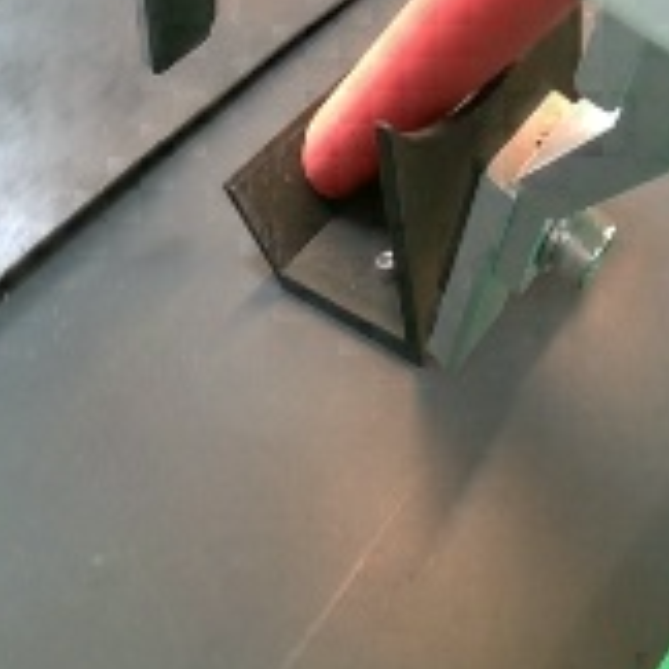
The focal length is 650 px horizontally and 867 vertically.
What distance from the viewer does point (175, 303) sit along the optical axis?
1.007 feet

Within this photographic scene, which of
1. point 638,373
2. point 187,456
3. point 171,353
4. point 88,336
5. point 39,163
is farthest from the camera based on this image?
point 39,163

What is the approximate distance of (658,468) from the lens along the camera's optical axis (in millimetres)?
203

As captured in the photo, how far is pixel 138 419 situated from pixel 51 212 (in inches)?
5.97

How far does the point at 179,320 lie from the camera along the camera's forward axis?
297 mm

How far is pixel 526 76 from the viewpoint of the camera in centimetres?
25.0

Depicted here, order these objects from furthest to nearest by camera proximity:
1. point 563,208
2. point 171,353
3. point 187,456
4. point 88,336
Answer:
point 88,336
point 171,353
point 187,456
point 563,208

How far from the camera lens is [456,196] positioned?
235 mm

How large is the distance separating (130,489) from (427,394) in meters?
0.11

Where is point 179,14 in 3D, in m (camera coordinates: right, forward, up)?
(-0.041, 0.166, 0.064)

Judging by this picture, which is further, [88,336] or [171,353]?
[88,336]

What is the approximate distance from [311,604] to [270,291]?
4.96 inches

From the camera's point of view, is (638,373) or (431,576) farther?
(638,373)

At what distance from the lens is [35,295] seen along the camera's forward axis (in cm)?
34.1

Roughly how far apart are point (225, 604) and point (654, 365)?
15.2 centimetres

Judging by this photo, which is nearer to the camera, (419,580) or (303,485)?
(419,580)

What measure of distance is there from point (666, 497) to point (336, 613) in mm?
98

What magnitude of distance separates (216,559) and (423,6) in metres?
0.16

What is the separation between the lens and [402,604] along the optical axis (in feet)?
0.63

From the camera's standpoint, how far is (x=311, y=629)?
19.3 cm

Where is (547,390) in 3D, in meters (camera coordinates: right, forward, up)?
(0.071, 0.229, -0.014)

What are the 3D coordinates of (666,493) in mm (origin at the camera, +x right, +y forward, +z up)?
(94, 198, -34)

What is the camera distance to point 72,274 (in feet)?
1.13
